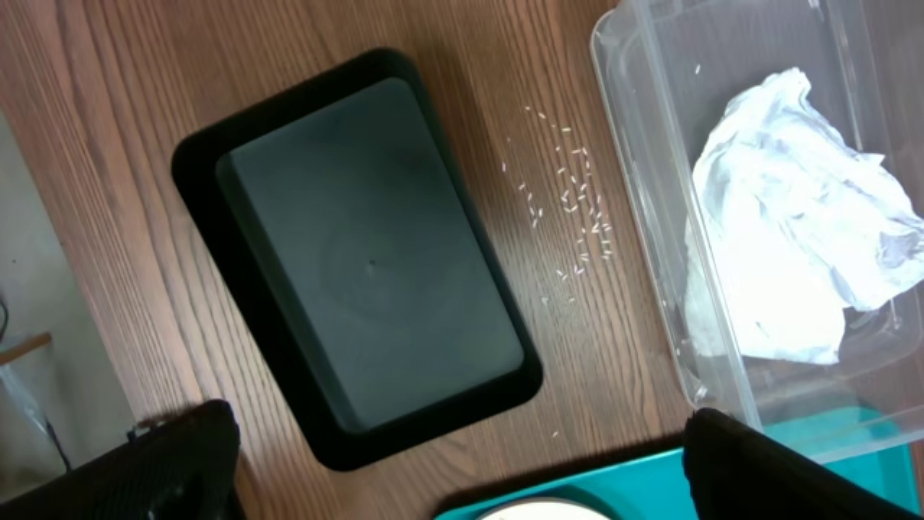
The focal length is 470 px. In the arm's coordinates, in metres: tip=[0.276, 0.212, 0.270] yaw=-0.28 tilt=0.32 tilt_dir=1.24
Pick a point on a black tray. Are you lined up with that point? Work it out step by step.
Black tray: at (328, 202)
Spot straight below the gripper: (456, 257)
Gap right in the image ≈ -0.101 m
Gap up in the image ≈ 0.041 m
Image right, in the arm's axes = (cos(yaw), sin(yaw)) = (cos(-0.28), sin(-0.28)) = (0.961, -0.276)
Image up, in the arm's axes = (-sin(yaw), cos(yaw)) = (0.276, 0.961)
Move = gap right · image right + gap up · image up = -0.101 · (0.961, -0.276) + 0.041 · (0.276, 0.961) = (-0.086, 0.067) m
Goal = tip + move = (0.276, 0.212) + (-0.086, 0.067) = (0.190, 0.279) m
Distance to move = √((-0.086)² + 0.067²) = 0.109 m
Lined up (within 0.02 m)? 0.109 ≥ 0.02, so no
